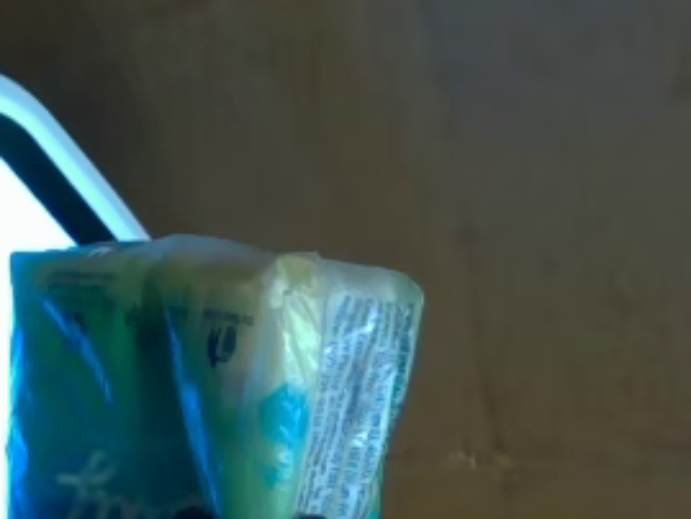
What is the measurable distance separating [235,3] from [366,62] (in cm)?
3.4

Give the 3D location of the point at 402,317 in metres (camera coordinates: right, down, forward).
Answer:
(0.007, 0.008, 0.112)

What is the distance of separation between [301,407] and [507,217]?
123 mm

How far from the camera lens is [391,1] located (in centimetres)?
18.3

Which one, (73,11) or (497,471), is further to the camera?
(497,471)

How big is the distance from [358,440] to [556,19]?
10.8cm

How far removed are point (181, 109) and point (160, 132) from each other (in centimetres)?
1.0

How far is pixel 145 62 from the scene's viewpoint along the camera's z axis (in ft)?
0.69

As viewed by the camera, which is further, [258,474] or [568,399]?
[568,399]

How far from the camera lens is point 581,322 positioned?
0.21 m

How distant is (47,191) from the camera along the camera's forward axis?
145mm

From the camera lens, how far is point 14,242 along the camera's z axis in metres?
0.14

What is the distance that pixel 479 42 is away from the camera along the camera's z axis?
18.1 cm

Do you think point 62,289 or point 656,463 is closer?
point 62,289

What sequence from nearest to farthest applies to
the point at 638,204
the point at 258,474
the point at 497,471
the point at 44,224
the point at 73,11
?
the point at 258,474 → the point at 44,224 → the point at 638,204 → the point at 73,11 → the point at 497,471

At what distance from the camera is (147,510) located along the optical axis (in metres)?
0.09

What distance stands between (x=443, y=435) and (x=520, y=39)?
4.52 inches

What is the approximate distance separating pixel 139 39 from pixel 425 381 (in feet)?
0.39

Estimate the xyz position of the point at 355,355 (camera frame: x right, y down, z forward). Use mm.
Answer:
(1, 12, 102)

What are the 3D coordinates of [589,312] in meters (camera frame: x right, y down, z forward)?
(0.058, 0.013, 0.205)

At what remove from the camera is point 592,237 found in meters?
0.20

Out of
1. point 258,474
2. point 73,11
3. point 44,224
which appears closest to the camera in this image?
point 258,474

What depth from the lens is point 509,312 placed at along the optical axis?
212 millimetres
